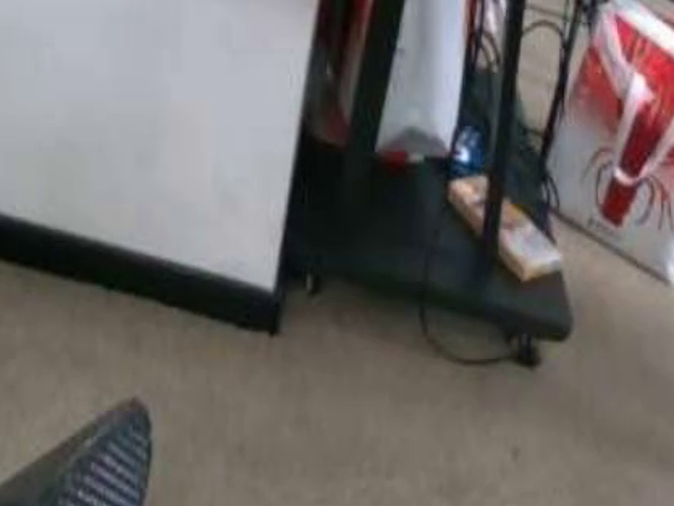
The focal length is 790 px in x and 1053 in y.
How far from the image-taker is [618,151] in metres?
1.322

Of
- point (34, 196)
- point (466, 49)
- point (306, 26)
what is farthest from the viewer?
point (466, 49)

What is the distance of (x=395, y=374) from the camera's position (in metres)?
1.031

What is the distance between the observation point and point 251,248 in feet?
3.231

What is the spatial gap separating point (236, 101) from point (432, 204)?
1.273 ft

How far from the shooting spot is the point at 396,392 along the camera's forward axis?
100.6 centimetres

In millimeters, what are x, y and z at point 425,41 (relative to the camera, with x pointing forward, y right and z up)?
(1087, 124, 214)

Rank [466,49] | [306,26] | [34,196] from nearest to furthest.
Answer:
[306,26] → [34,196] → [466,49]

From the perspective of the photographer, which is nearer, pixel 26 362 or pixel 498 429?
pixel 26 362

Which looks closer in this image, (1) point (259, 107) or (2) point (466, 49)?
(1) point (259, 107)

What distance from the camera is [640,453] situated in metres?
1.039

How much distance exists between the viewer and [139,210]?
97.1 cm

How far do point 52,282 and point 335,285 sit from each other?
14.67 inches

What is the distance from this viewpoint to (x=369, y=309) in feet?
3.644

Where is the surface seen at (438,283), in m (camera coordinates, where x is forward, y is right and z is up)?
(1.061, 0.140, -0.034)

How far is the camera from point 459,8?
3.599 feet

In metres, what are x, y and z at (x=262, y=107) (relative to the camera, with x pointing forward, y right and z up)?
(0.909, -0.081, 0.120)

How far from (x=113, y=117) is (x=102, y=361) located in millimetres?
209

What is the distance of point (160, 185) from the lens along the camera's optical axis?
3.132 feet

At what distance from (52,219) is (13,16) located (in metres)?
0.188

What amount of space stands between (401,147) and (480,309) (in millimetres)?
239

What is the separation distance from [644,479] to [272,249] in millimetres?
539

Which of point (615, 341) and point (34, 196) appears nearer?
point (34, 196)
